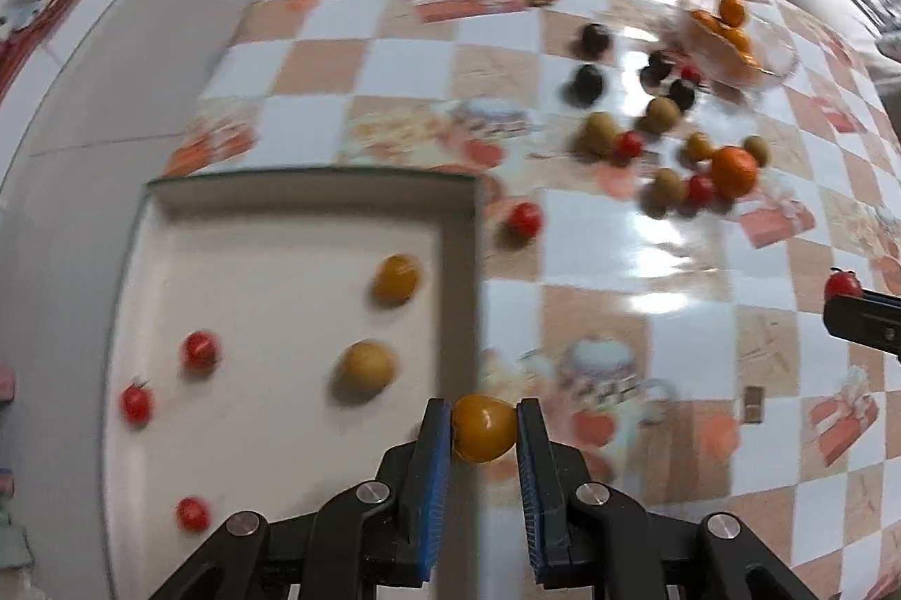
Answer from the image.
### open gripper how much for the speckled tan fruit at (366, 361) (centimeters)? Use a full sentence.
A grasp on the speckled tan fruit at (366, 361) requires a jaw opening of about 2.6 cm.

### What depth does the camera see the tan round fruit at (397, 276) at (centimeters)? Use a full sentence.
In this image, the depth of the tan round fruit at (397, 276) is roughly 21.1 cm.

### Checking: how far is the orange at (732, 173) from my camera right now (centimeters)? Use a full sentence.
Relative to the camera, the orange at (732, 173) sits at a depth of 24.8 cm.

